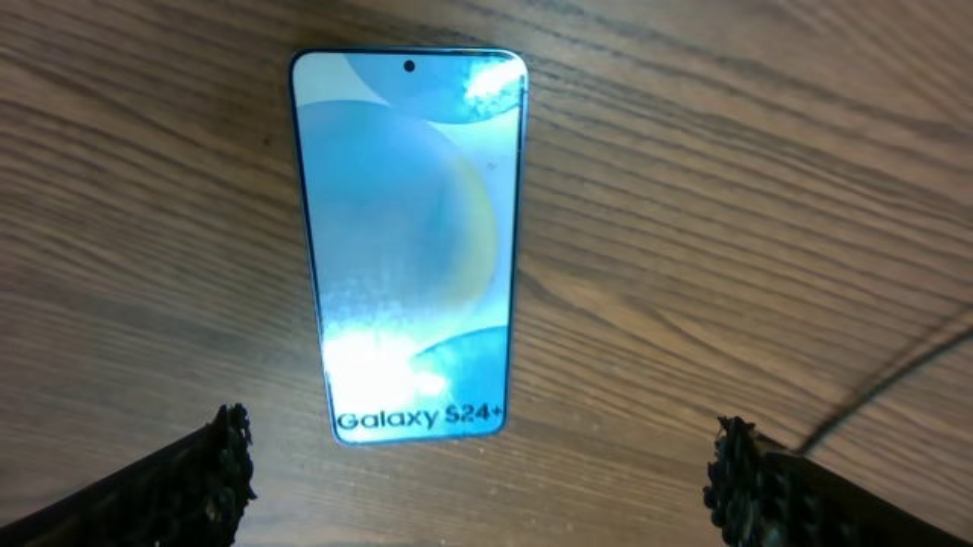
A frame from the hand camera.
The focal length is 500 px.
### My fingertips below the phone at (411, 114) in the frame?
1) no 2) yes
2) yes

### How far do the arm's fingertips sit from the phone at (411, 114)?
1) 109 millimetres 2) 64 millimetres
1) 109 millimetres

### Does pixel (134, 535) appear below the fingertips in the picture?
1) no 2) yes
2) yes

